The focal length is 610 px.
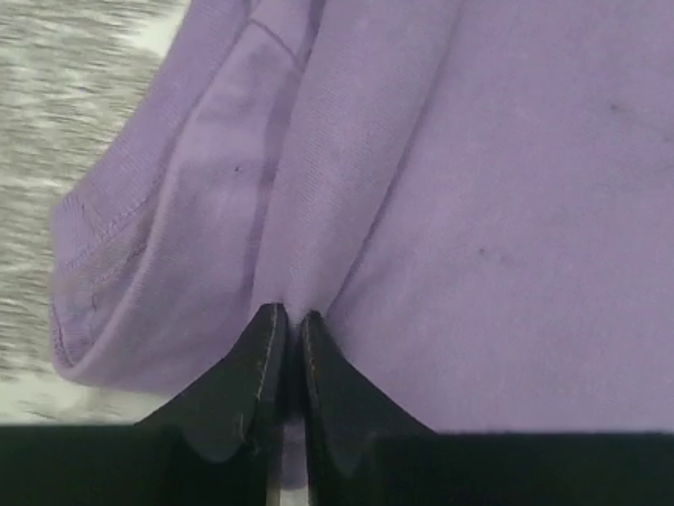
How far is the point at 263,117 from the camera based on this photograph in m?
0.158

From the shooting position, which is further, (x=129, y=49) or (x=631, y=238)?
(x=631, y=238)

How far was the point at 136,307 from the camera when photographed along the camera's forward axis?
0.152 meters

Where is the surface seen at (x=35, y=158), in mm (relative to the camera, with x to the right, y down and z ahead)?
(-79, -25, 154)

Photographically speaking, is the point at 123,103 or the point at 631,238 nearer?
the point at 123,103

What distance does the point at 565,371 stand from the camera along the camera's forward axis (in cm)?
17.5

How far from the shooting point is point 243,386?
93mm

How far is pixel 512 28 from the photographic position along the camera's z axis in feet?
0.552

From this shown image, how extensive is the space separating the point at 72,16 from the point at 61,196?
0.154 ft

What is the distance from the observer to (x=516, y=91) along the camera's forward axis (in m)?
0.170

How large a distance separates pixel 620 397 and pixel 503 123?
8.3 centimetres

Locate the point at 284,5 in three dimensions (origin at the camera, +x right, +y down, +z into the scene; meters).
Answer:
(-0.014, -0.064, 0.156)

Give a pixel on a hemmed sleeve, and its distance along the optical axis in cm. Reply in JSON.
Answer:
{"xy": [145, 257], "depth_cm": 15.1}

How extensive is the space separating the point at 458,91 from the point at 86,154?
0.331 ft

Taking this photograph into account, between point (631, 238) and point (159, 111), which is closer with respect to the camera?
point (159, 111)

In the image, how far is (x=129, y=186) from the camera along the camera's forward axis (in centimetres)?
15.4

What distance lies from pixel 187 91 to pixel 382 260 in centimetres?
6.9

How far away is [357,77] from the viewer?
15.1 cm
